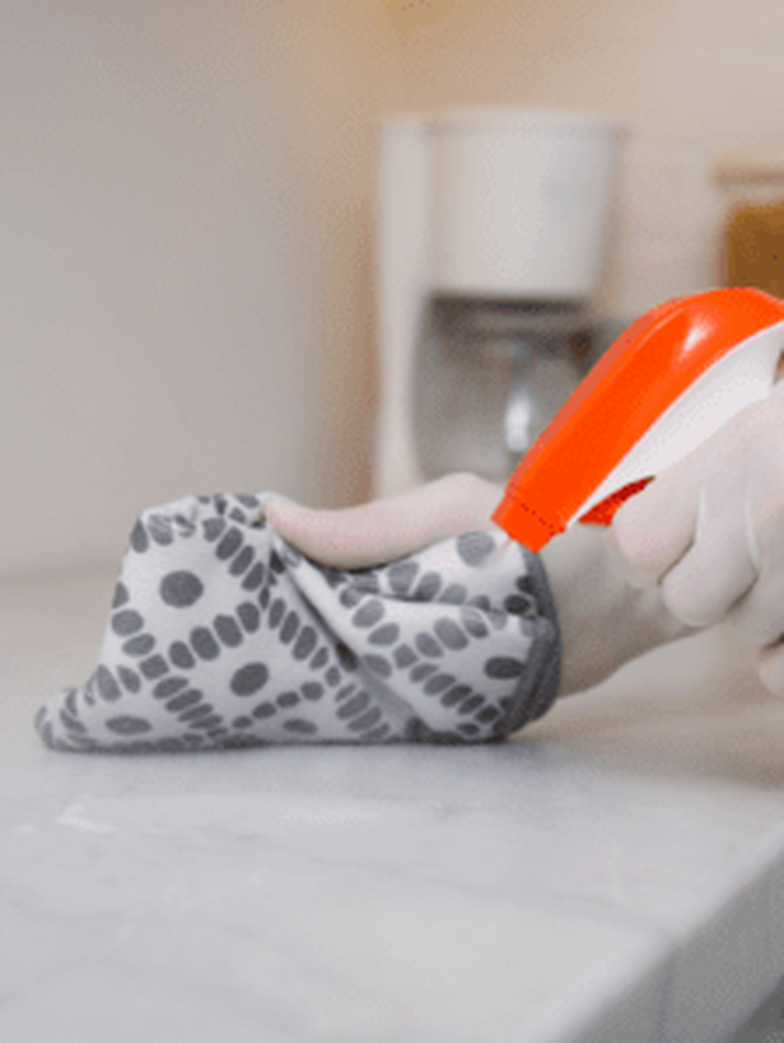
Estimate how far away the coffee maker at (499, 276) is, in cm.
130.3
